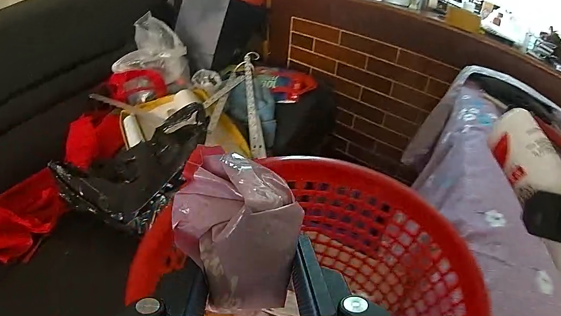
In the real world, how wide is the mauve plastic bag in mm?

40

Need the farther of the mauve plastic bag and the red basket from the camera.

red basket

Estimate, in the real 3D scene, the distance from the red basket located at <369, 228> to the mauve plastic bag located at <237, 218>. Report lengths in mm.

170

